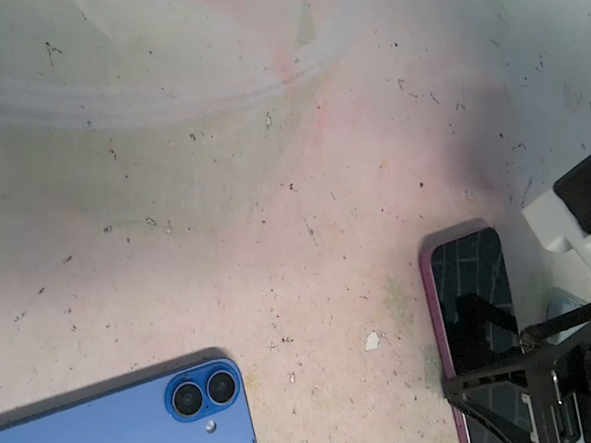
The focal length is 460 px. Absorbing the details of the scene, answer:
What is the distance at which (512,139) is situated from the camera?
0.389 m

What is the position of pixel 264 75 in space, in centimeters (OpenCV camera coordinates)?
(-1.9, -7.4, 27.6)

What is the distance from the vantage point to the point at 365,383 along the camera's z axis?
275 millimetres

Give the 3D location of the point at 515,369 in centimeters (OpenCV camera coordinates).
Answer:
(11.1, 7.2, 23.9)

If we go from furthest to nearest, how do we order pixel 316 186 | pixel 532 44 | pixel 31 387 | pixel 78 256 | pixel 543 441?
1. pixel 532 44
2. pixel 316 186
3. pixel 543 441
4. pixel 78 256
5. pixel 31 387

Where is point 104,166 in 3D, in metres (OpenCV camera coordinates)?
(-0.091, -0.023, 0.218)

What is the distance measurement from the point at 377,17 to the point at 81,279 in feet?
0.803

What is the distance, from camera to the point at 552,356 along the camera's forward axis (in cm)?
23.0

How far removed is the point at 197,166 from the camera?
0.797 ft

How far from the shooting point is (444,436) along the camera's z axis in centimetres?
30.0

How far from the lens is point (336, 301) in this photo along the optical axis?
27.4cm

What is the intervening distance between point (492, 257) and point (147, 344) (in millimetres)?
242

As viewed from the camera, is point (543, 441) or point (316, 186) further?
point (316, 186)

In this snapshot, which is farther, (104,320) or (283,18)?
(283,18)

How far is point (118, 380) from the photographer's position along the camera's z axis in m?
0.201

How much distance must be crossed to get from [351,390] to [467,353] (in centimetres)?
8.9

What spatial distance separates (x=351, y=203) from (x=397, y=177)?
1.69 inches

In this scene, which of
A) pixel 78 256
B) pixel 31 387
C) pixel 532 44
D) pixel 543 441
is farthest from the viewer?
pixel 532 44

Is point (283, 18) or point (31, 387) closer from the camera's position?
point (31, 387)

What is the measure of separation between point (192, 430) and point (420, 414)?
6.18 inches

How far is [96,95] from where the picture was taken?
222 millimetres

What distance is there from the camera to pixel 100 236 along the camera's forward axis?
0.210 meters

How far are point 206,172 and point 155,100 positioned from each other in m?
0.041
